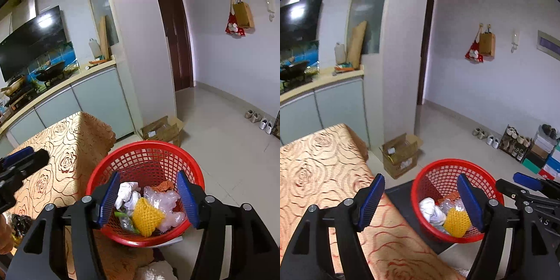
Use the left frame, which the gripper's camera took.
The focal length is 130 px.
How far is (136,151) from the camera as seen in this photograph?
0.949ft

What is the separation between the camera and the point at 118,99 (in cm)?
108.7

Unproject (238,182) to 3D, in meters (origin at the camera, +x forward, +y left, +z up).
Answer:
(0.730, -0.707, -0.308)

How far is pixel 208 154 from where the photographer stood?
988 mm

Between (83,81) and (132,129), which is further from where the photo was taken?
(132,129)

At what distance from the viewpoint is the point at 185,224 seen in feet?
0.465

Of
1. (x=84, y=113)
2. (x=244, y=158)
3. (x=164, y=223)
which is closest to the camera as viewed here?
(x=164, y=223)

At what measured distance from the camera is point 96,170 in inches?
9.76

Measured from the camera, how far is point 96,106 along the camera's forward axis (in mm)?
1037

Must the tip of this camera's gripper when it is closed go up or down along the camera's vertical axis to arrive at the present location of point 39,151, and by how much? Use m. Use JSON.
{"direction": "up", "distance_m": 0.027}

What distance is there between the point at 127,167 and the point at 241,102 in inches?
71.33

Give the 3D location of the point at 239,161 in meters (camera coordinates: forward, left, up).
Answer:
(0.843, -0.801, -0.175)

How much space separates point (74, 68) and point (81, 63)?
0.097 meters

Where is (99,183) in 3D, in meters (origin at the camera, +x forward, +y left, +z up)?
(0.245, 0.081, -0.085)

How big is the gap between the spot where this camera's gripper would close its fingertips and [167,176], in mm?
201

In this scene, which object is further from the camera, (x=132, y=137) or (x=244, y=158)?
(x=132, y=137)

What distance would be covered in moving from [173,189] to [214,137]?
1027 millimetres

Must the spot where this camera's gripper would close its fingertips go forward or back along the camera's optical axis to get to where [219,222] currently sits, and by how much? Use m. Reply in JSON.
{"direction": "back", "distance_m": 0.079}

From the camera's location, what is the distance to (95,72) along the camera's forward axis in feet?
2.898

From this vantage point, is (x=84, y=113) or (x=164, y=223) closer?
(x=164, y=223)

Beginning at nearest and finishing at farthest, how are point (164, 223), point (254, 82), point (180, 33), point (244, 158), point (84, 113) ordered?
1. point (164, 223)
2. point (84, 113)
3. point (244, 158)
4. point (254, 82)
5. point (180, 33)

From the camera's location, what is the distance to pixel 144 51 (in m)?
0.690

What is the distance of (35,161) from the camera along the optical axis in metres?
0.100

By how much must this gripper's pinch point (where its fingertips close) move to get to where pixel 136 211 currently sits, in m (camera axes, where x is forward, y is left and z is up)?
(0.100, 0.017, -0.099)

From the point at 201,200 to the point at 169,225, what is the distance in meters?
0.178

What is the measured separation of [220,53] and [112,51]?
1433 millimetres

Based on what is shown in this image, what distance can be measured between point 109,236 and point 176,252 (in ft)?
2.222
